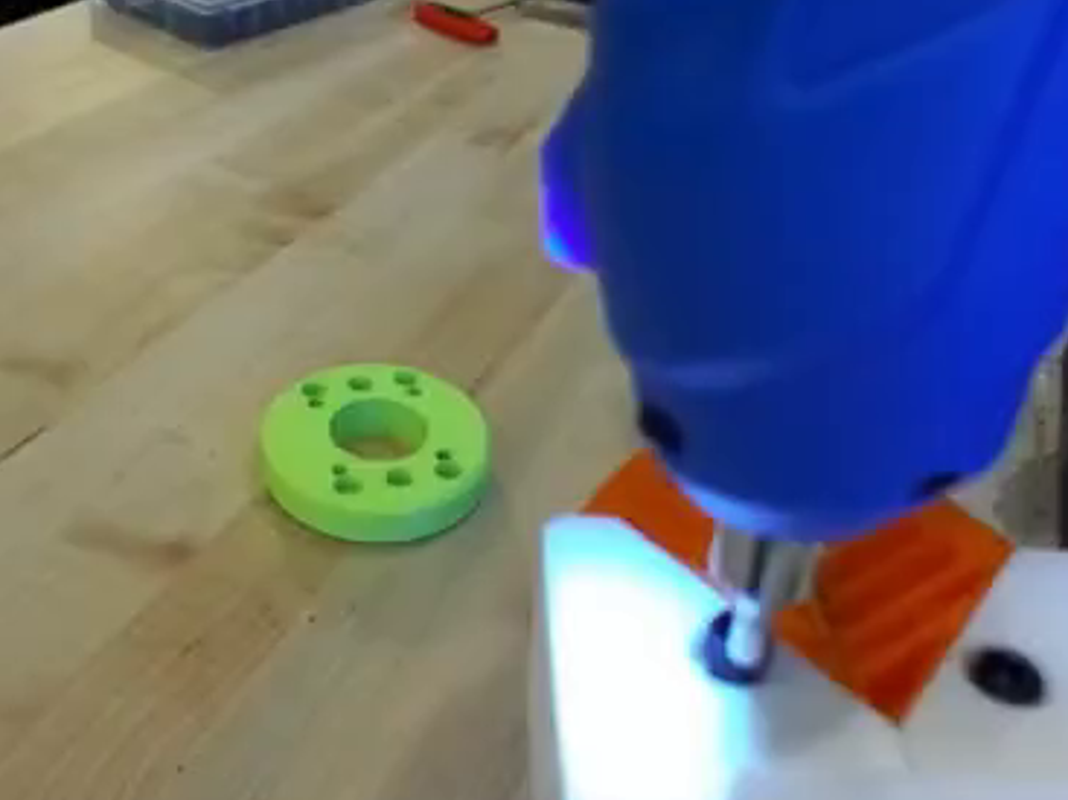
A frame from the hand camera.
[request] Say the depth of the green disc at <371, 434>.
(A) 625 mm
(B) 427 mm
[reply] B
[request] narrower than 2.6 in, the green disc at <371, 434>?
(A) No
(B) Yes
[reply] A
